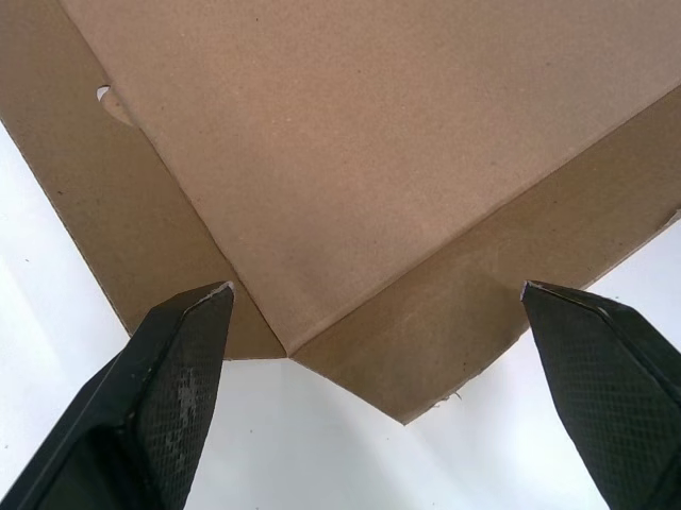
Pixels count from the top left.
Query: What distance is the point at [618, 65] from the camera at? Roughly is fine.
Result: Approx. 14 cm.
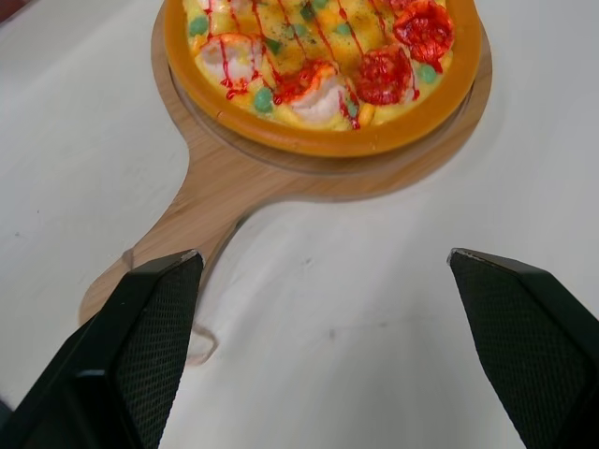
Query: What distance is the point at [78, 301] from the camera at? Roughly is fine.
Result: Approx. 16 cm.
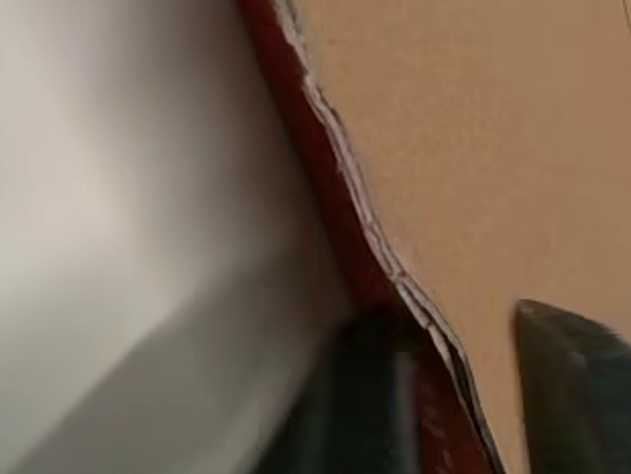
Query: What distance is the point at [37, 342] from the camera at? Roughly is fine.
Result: Approx. 8 cm.
